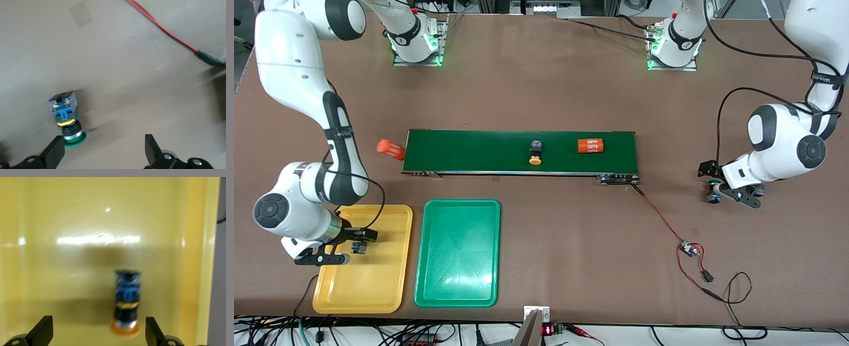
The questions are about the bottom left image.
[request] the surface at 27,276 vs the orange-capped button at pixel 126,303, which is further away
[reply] surface at 27,276
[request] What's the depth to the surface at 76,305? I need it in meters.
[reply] 0.214
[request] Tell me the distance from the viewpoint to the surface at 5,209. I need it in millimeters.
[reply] 185
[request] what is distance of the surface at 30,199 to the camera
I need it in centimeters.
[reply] 20.0
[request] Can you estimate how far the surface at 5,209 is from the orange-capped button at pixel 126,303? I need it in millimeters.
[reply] 179
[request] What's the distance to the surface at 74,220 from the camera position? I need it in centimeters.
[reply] 20.5
